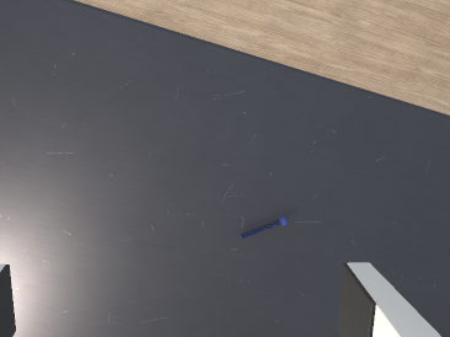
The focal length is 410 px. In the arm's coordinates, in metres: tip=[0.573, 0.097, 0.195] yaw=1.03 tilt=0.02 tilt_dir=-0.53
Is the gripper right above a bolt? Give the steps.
Bolt: at (266, 226)
Spot straight below the gripper: (175, 103)
Error right in the picture ≈ 0.083 m
Error up in the picture ≈ -0.115 m
Picture right, in the arm's axes = (cos(yaw), sin(yaw)) = (cos(1.03), sin(1.03)) = (0.515, 0.857)
Picture up, in the arm's axes = (-sin(yaw), cos(yaw)) = (-0.857, 0.515)
Move = error right · picture right + error up · picture up = 0.083 · (0.515, 0.857) + (-0.115) · (-0.857, 0.515) = (0.141, 0.012) m
New position = tip + move = (0.573, 0.097) + (0.141, 0.012) = (0.714, 0.109) m
Distance to move = √(0.141² + 0.012²) = 0.142 m
Lined up (within 0.02 m)? 0.142 ≥ 0.02, so no
